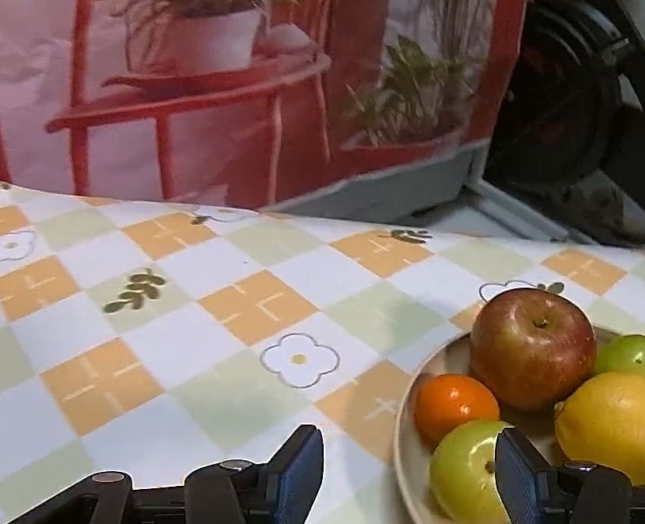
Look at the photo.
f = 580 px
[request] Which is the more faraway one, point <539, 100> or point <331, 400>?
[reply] That's point <539, 100>.
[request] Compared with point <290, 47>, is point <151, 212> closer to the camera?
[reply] yes
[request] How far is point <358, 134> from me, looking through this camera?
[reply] Its depth is about 1052 mm.
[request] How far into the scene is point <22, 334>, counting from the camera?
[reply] That's 331 mm.
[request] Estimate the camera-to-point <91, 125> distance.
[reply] It's 724 mm away.
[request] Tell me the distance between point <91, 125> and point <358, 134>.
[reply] Just about 500 mm.
